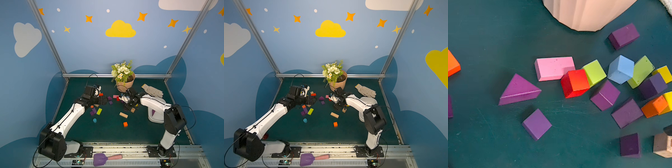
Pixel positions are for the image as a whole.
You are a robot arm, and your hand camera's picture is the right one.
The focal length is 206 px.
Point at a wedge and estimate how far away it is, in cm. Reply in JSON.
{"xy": [519, 90], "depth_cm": 26.8}
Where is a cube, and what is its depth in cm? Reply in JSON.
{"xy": [536, 124], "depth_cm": 27.8}
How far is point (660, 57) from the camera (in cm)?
41.7
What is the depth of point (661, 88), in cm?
35.3
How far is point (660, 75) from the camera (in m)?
0.357
